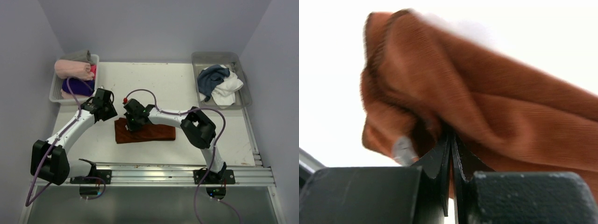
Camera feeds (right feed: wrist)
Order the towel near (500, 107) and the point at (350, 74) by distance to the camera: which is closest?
The towel near (500, 107).
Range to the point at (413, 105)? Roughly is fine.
Around 13 cm.
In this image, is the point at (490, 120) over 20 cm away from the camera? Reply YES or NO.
NO.
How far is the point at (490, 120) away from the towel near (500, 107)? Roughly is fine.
Around 1 cm.
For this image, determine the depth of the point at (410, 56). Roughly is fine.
Around 12 cm.
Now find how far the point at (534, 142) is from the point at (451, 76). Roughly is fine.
Around 7 cm.
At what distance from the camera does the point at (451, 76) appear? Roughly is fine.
Around 12 cm.
